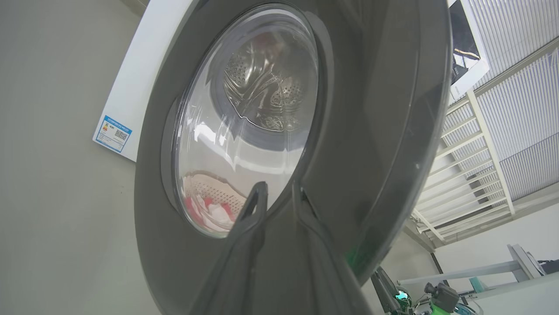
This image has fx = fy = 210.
Q1. Tell me which of the spot at (x=77, y=15) and the spot at (x=454, y=201) sits nearer to the lens.
A1. The spot at (x=77, y=15).

Q2. Camera distance of the spot at (x=94, y=91)? Report lengths in m.
A2. 0.73 m.

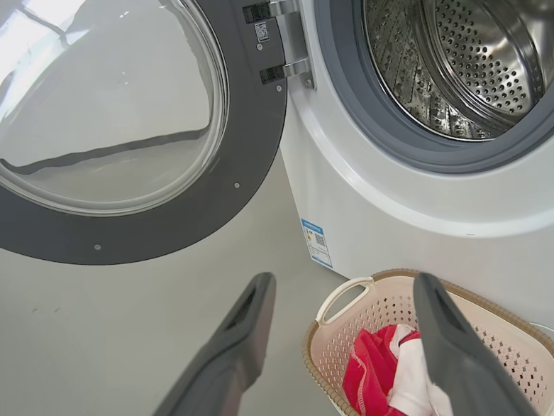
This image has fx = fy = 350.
Q3. Tell me which of the spot at (x=30, y=101) and the spot at (x=147, y=362) sits nearer to the lens.
A3. The spot at (x=30, y=101).

Q4. Camera distance of the spot at (x=289, y=279)? Report lengths in m.
A4. 0.86 m.

